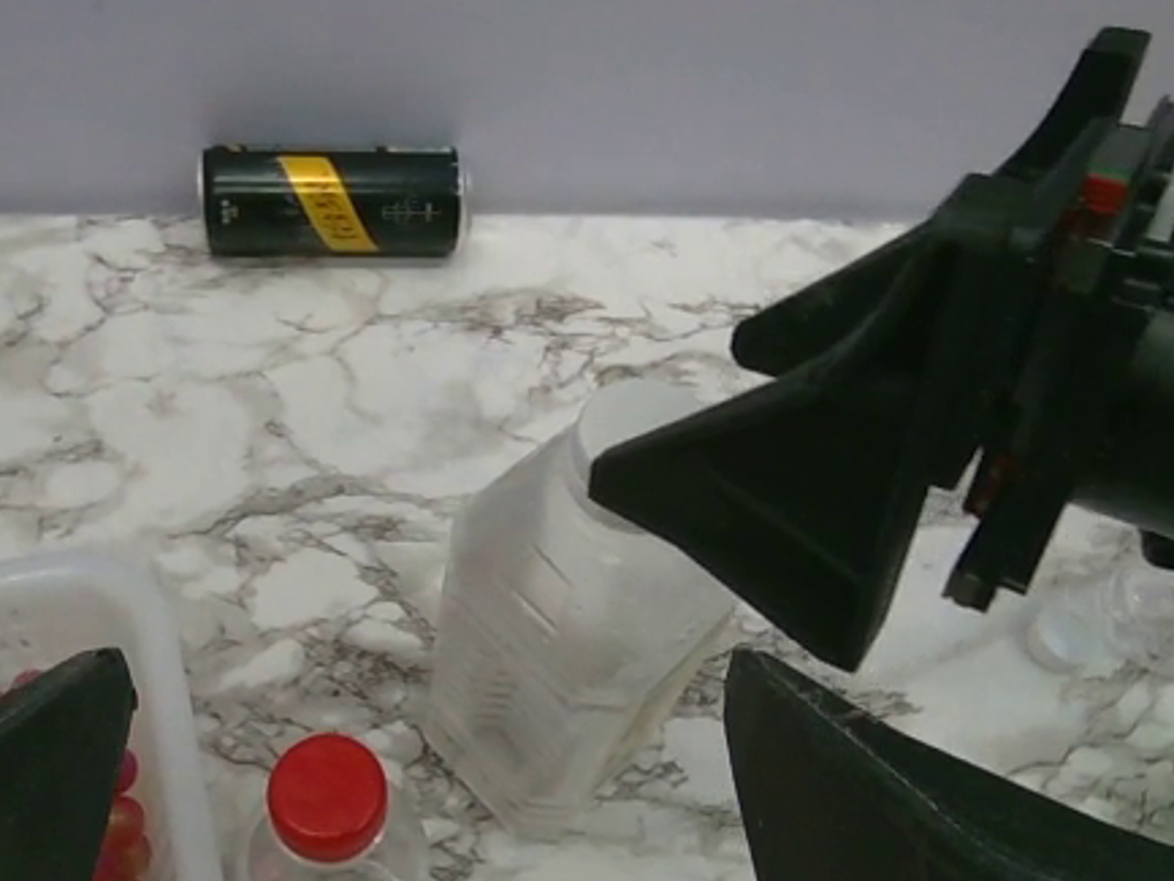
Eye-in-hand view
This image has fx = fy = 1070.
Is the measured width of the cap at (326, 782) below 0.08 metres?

Yes

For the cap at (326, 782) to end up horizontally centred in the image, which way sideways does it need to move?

Right

